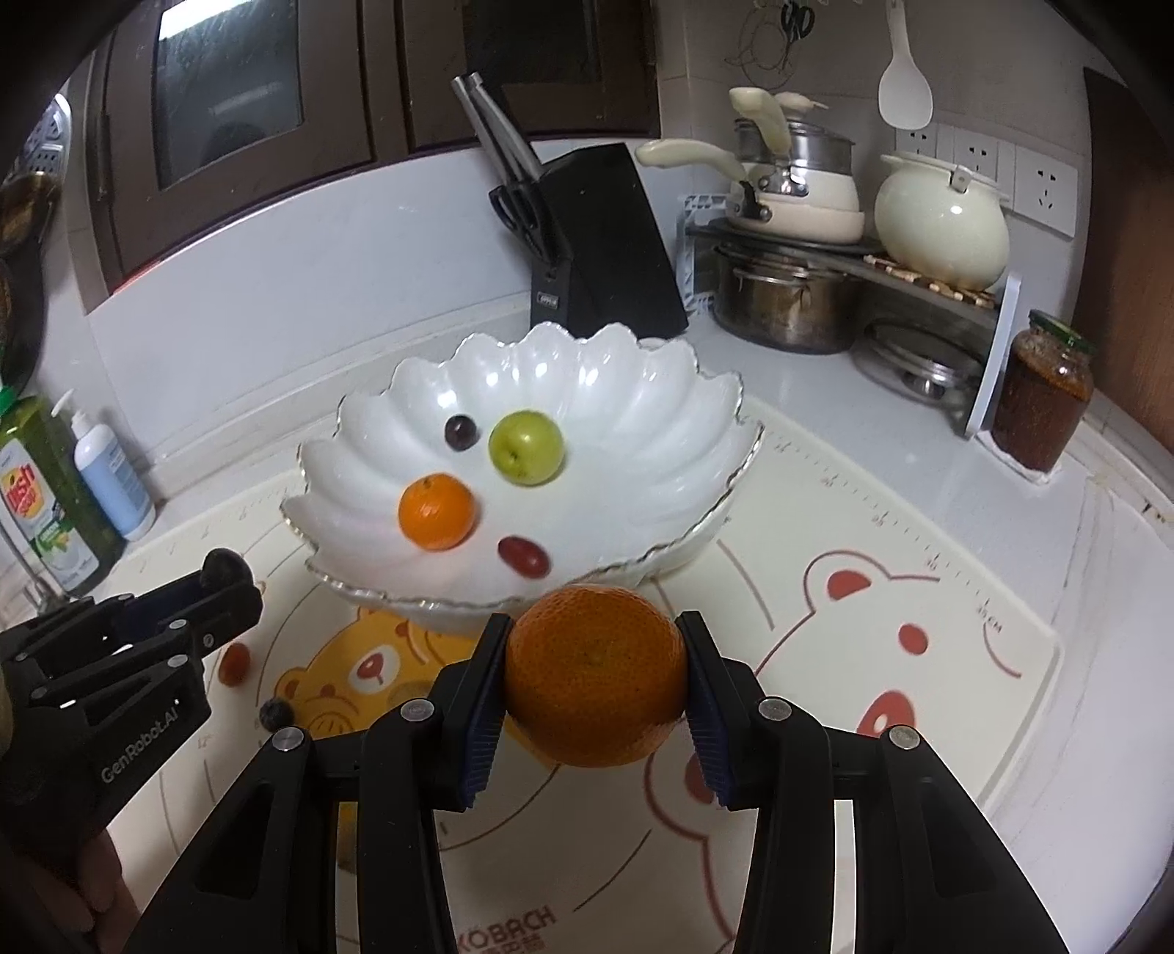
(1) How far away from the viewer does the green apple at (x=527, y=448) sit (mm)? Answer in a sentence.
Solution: The estimated depth of the green apple at (x=527, y=448) from the camera is 276 millimeters.
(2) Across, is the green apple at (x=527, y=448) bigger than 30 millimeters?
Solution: Yes
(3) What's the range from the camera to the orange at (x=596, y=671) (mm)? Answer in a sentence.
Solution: The camera sees the orange at (x=596, y=671) at a depth of 89 millimeters.
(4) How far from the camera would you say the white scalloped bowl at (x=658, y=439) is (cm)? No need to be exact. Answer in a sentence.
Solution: The white scalloped bowl at (x=658, y=439) is at a depth of 32 centimeters.
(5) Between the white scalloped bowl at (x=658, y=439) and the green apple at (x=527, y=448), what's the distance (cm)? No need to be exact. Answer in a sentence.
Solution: Measured point to point, the white scalloped bowl at (x=658, y=439) and the green apple at (x=527, y=448) are 10 centimeters apart.
